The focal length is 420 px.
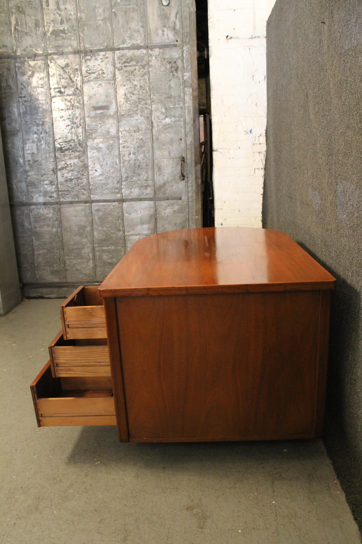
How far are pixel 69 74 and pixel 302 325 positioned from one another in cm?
273

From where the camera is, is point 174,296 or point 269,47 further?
point 269,47

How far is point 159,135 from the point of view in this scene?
3.14 m

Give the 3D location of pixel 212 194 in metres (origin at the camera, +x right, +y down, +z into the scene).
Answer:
(0.26, -0.62, 3.40)

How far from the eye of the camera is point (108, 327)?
51.6 inches

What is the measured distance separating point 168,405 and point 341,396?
0.58m

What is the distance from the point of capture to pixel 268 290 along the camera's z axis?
1233mm

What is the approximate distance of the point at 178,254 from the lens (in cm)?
166

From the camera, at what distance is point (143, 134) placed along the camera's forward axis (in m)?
3.15

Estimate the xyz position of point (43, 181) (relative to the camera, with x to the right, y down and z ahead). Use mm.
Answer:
(-1084, -711, 3322)

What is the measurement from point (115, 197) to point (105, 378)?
193cm

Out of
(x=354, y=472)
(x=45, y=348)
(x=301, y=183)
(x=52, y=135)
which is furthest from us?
(x=52, y=135)

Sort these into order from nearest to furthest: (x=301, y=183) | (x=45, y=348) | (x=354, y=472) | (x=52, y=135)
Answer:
(x=354, y=472), (x=301, y=183), (x=45, y=348), (x=52, y=135)

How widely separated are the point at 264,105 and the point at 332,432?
226 centimetres

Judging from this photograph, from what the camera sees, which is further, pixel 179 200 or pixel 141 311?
pixel 179 200

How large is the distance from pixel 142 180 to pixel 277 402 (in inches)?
89.5

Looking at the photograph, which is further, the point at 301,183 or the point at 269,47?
the point at 269,47

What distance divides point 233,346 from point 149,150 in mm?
2227

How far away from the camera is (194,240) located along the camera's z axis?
192cm

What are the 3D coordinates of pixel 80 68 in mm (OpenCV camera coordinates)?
(-740, -1494, 3100)

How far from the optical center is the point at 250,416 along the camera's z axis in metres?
1.36

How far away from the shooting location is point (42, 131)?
10.6 ft

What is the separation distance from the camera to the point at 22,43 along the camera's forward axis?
3123 millimetres
